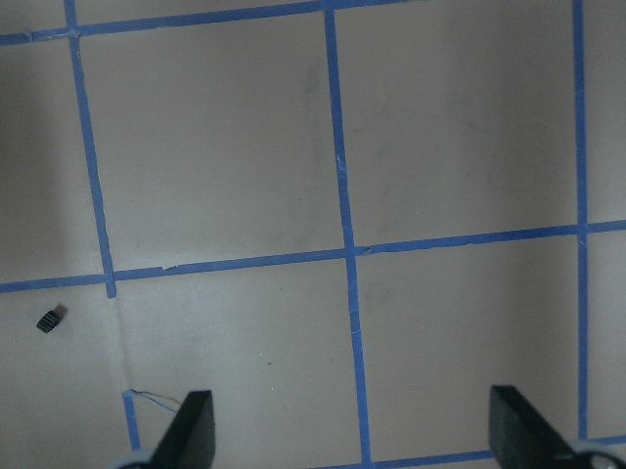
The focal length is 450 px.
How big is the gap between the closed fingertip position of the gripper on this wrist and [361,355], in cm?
33.1

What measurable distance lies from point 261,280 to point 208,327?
7.5 cm

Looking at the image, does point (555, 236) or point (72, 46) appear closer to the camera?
point (72, 46)

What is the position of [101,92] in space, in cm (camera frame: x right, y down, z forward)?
(-20.6, -13.7, 43.8)

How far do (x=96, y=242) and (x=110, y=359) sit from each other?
0.124 meters

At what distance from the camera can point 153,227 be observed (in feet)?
1.502

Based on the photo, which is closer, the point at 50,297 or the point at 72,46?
the point at 72,46

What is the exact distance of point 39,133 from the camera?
1.452 ft

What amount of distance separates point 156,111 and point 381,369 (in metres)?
0.349

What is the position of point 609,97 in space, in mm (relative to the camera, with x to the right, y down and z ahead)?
(291, -136, 447)

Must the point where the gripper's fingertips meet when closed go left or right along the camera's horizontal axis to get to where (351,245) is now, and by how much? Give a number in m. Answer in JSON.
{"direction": "right", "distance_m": 0.026}

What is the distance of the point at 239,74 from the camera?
0.438 m

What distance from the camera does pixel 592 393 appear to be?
492mm

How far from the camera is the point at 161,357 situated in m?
0.477

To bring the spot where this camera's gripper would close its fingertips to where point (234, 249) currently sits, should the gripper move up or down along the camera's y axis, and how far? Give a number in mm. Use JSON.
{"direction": "up", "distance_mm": 42}

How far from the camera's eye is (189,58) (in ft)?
1.428

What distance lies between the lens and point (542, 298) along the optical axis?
18.72 inches

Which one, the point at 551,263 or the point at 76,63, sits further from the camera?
the point at 551,263

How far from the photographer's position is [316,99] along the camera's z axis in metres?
0.443

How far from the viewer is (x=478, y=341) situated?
1.579 feet

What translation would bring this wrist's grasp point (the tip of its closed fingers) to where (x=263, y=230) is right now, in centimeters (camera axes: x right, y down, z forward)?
(-6.4, -6.2, 30.0)

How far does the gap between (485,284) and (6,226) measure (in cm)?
49.1

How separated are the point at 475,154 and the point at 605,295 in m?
0.206

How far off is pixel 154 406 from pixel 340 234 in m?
0.271

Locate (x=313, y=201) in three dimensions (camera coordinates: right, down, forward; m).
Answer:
(-0.002, -0.033, 0.457)
